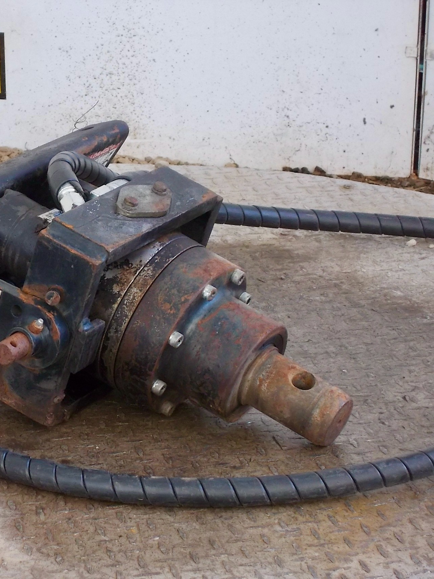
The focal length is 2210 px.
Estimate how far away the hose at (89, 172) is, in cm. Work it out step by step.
Opposite edges: (58, 205), (108, 168)
Physical span ≈ 7.4 cm
Apparent span = √((108 - 58)² + (205 - 168)²) = 62 px
Depth = focal length · physical span / apparent span = 2210 · 7.4 / 62 = 263.8 cm
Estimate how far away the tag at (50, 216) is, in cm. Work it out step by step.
Opposite edges: (38, 216), (62, 211)
Physical span ≈ 2.8 cm
Apparent span = √((62 - 38)² + (216 - 211)²) = 25 px
Depth = focal length · physical span / apparent span = 2210 · 2.8 / 25 = 247.5 cm
